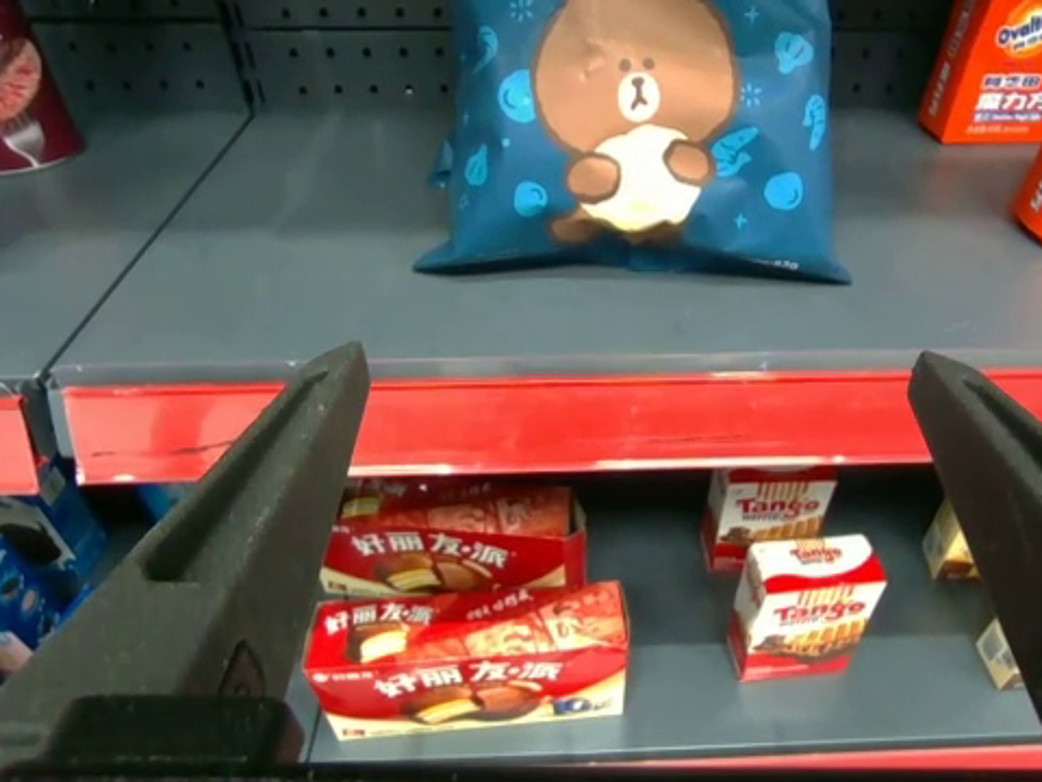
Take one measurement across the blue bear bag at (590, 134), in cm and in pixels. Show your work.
Real span ≈ 17.2 cm
Endpoints: (453, 131), (827, 141)
Span in the image = √((827 − 453)² + (141 − 131)²) = 374 px
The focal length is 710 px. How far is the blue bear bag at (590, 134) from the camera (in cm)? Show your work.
Distance from the camera = focal length × real span / span in the image = 710 × 17.2 / 374 = 32.7 cm
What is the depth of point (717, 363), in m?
0.306
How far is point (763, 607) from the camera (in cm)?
55.0
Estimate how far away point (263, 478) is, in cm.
9.0
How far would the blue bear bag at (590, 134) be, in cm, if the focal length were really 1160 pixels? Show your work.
Distance from the camera = focal length × real span / span in the image = 1160 × 17.2 / 374 = 53.3 cm
